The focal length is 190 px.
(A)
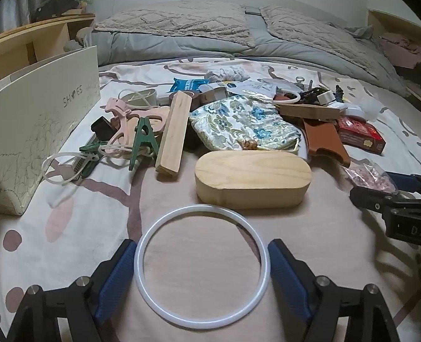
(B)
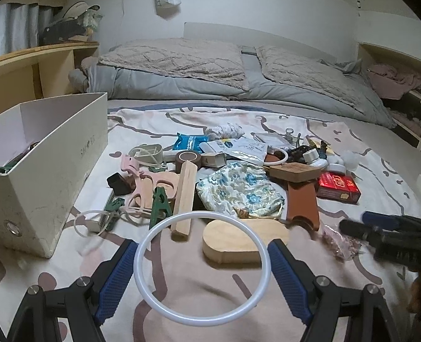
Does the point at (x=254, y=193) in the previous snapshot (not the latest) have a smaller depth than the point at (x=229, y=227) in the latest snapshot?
Yep.
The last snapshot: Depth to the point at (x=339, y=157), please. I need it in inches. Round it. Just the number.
14
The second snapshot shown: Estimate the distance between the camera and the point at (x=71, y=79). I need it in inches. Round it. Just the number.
27
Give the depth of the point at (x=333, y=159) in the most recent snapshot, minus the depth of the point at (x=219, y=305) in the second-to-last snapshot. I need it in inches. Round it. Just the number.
10
